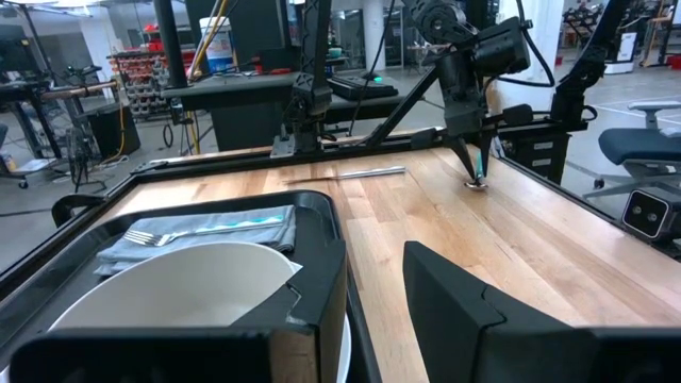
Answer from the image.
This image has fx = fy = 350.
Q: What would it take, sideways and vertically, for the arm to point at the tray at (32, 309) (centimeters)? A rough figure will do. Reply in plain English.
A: Depth aside, aligning with the tray needs a move of 34cm to the left and 18cm down.
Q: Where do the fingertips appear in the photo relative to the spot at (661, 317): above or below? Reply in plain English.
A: In the photo, the fingertips are above the spot at (661, 317).
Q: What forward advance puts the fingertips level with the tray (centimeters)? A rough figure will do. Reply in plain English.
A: Along where the gripper points, the separation between its tips and the tray is 20cm.
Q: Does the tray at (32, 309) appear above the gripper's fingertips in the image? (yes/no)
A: No.
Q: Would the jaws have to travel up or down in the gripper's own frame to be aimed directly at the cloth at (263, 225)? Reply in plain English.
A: To aim directly at the cloth at (263, 225), the end effector must shift, in its own frame, down.
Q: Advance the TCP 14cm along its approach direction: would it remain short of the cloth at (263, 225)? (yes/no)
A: yes
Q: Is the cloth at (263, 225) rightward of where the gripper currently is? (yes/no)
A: no
